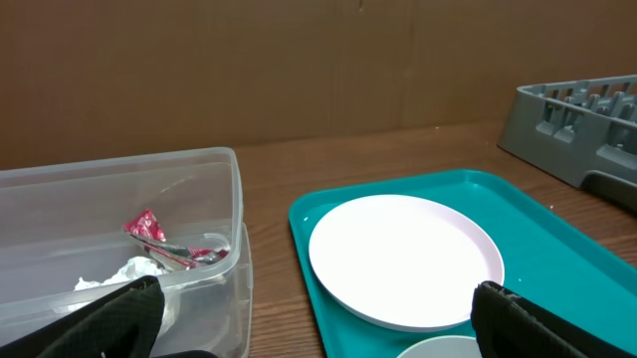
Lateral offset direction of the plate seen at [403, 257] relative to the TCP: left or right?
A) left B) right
B)
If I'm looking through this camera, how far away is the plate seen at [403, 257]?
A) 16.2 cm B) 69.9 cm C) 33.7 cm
C)
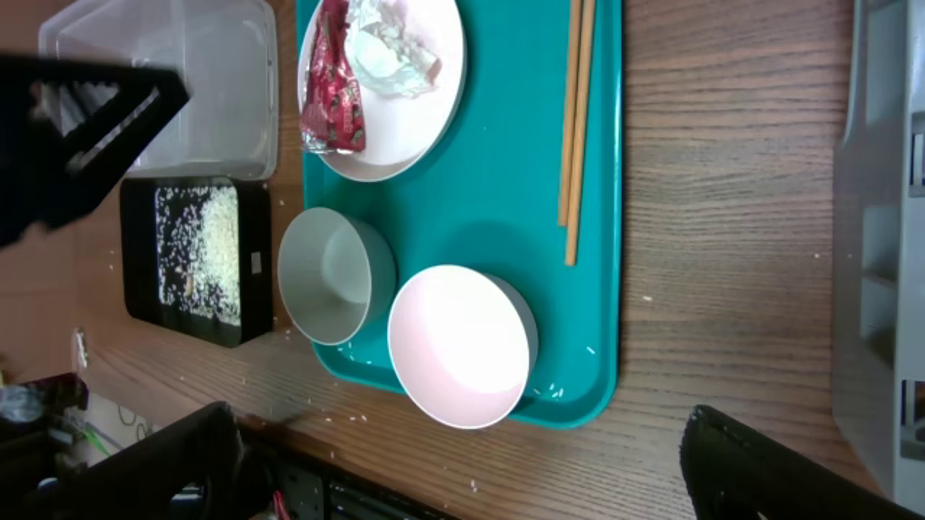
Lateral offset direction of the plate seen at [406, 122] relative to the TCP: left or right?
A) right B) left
B)
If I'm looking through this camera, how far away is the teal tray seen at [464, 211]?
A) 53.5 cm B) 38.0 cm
B)
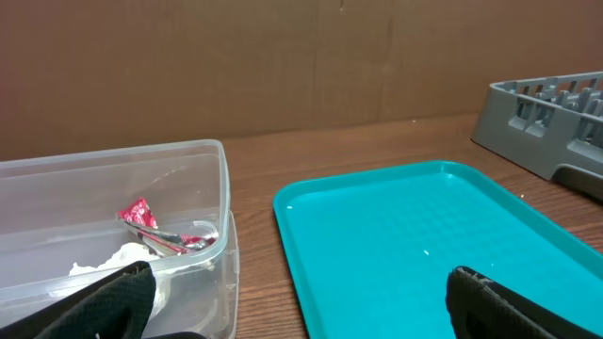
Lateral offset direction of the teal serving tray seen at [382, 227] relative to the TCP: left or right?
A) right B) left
A)
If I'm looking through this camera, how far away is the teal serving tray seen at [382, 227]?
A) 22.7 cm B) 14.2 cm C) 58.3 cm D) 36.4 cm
D)
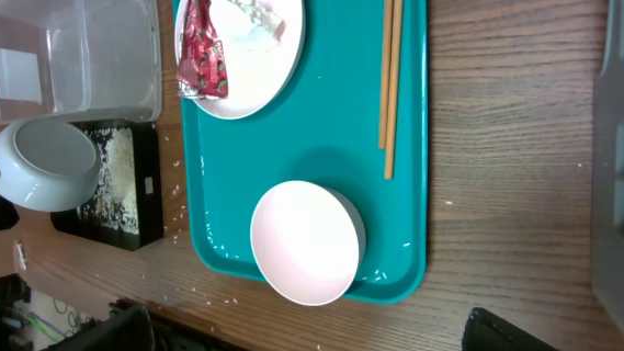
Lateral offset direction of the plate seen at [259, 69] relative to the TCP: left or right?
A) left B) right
A)
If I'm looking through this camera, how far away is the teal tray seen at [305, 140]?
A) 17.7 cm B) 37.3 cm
B)
